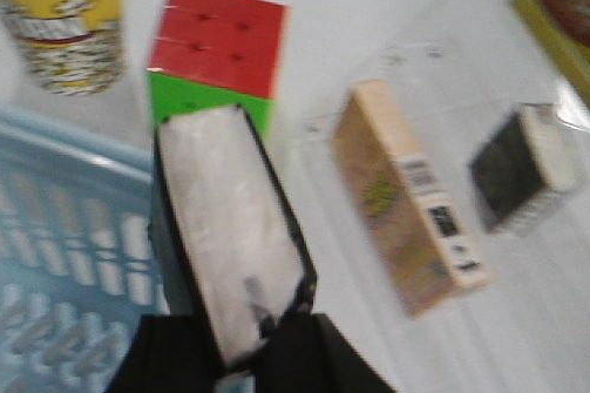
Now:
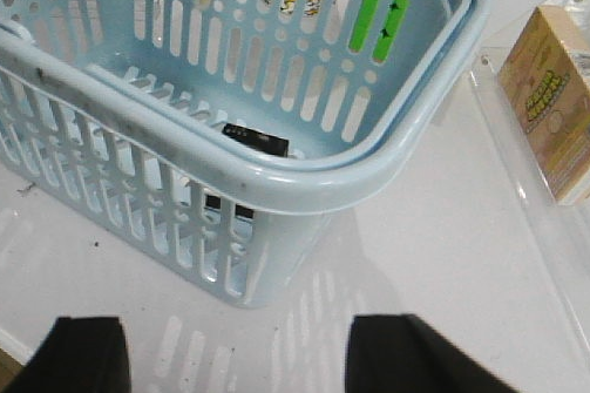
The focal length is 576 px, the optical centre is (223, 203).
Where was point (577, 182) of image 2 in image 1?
[427, 311]
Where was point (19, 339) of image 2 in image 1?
out of view
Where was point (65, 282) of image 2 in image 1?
out of view
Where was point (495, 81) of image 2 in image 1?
[328, 151]
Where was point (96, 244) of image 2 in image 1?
out of view
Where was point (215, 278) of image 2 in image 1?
out of view
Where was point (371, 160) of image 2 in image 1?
out of view
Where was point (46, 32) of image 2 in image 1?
out of view
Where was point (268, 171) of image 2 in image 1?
out of view
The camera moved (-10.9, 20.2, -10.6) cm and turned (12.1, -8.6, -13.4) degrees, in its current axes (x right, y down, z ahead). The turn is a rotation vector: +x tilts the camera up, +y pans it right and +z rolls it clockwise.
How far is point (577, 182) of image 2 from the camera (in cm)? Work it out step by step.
In image 1: (427, 311)
Lens distortion: small
Without the rotation = (427, 311) rotated by (-12.1, 8.6, 13.4) degrees = (499, 519)
Parallax in y = 519 - 182 = 337 px
Pixels from centre = 519 - 203 = 316 px
Depth = (focal length * move down - pixels from centre * move ahead) / parallax = (576 * 20.2 - 316 * (-10.6)) / 337 = (11635.2 - (-3349.6)) / 337 = 14984.8 / 337 = 44.5 cm
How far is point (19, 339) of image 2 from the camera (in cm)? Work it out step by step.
In image 1: out of view, so can't triangulate
Depth ≈ 37.8 cm
